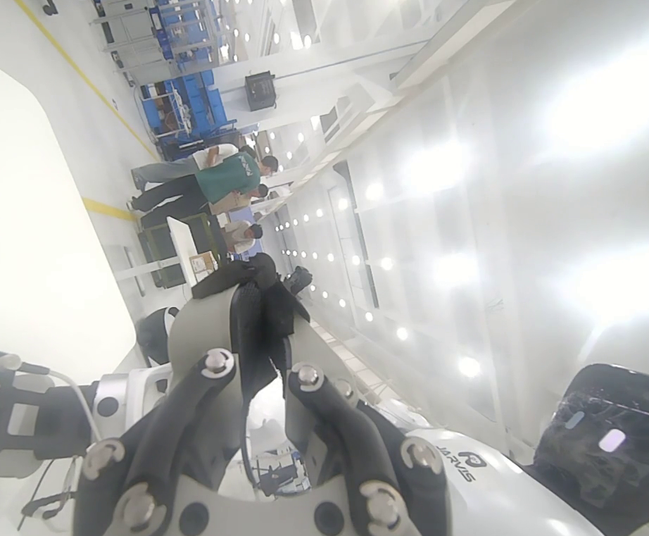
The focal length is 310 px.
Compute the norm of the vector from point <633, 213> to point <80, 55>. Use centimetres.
474.3
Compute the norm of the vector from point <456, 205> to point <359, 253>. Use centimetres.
272.6
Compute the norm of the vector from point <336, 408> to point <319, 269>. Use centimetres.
773.7
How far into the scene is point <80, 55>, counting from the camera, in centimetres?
292.5
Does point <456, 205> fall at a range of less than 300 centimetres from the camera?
No
